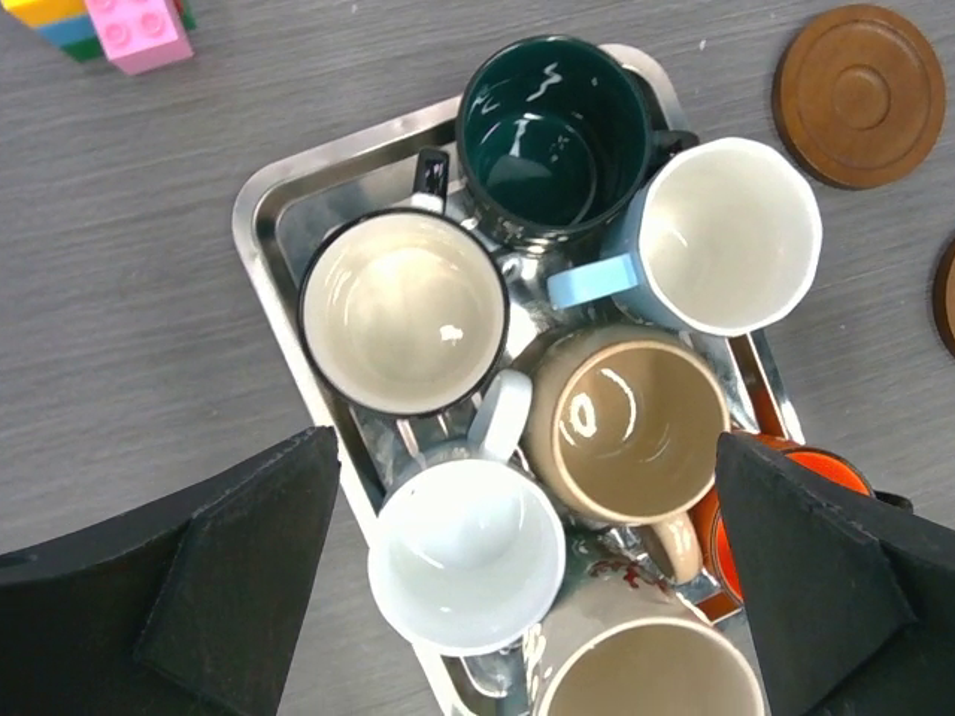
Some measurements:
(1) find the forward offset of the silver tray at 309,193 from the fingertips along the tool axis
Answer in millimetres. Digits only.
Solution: 216
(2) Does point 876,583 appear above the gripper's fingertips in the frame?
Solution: no
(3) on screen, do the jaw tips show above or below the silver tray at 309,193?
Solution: below
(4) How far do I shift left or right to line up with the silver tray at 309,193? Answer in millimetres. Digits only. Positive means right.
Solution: -121
